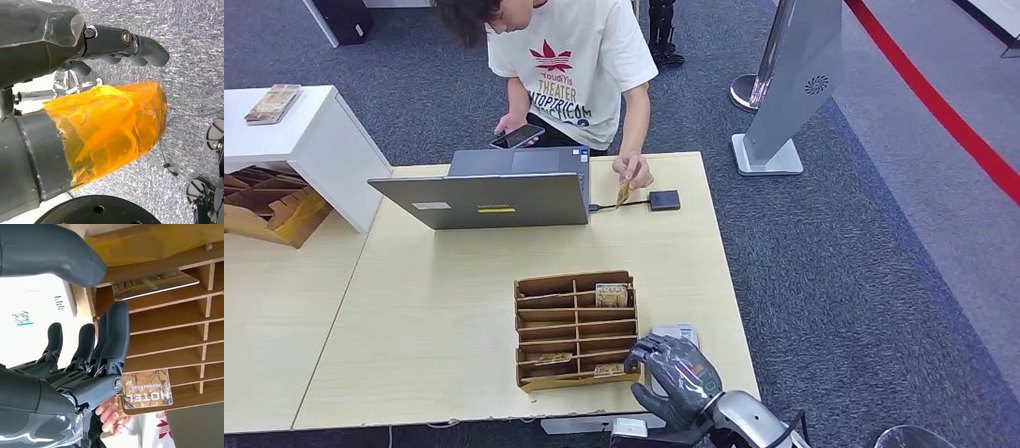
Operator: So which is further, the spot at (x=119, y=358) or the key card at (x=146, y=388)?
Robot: The key card at (x=146, y=388).
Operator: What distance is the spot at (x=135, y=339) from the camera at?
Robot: 21 centimetres.
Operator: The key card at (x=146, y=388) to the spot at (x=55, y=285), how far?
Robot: 15 centimetres.
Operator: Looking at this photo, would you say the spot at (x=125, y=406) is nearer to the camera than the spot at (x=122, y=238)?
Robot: No.
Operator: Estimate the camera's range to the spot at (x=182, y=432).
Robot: 36 centimetres.
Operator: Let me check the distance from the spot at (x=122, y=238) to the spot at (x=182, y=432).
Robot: 34 centimetres.
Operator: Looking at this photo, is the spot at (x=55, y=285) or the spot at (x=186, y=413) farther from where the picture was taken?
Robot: The spot at (x=186, y=413).
